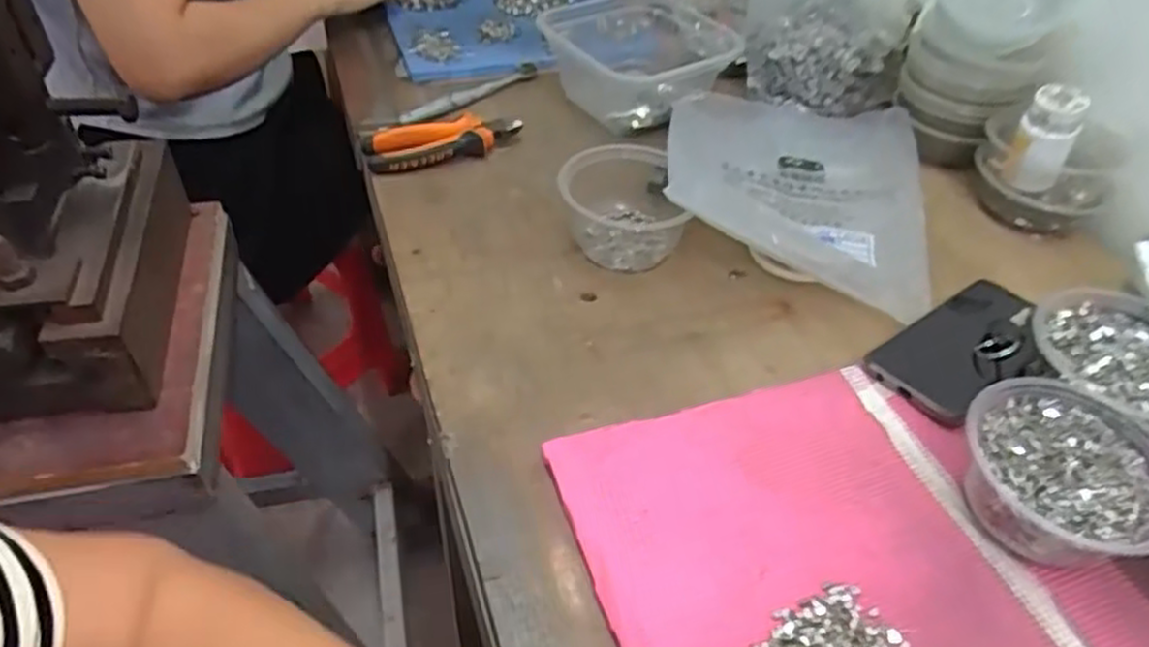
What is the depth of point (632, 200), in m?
0.597
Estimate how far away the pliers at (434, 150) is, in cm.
72.6
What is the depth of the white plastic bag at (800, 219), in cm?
66.3
